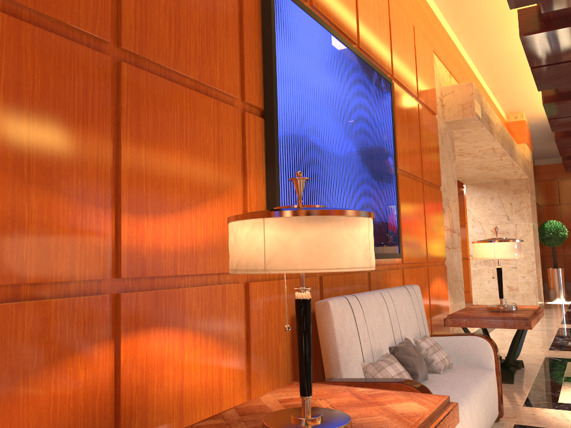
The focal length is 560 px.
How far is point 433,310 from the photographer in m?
5.41

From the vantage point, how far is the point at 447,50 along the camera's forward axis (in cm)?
703

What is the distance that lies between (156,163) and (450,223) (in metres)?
5.13

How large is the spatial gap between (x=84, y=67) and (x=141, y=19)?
0.37 meters

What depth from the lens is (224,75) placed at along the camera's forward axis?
8.14 feet

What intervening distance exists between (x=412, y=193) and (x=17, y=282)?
13.2 feet

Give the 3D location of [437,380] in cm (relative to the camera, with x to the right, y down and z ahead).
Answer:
(90, 99, 337)

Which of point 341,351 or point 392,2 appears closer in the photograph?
point 341,351

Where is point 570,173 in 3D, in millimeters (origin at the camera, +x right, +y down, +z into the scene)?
(8965, -1275, 17745)

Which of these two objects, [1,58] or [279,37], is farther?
[279,37]

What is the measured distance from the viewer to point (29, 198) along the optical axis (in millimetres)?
1567

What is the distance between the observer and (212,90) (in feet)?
7.97

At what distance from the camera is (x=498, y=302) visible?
39.5ft

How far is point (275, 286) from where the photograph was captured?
2.76 metres

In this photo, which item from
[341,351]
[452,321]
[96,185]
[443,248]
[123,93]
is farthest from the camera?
[443,248]

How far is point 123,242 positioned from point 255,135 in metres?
1.03

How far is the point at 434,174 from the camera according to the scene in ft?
19.2

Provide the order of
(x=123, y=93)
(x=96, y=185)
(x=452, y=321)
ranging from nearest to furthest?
(x=96, y=185)
(x=123, y=93)
(x=452, y=321)

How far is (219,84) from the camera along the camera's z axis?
2.44m

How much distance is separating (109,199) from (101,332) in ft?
1.40

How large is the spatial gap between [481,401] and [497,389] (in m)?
0.67

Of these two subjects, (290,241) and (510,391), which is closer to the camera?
(290,241)

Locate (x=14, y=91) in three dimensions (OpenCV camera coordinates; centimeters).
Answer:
(-76, -34, 154)
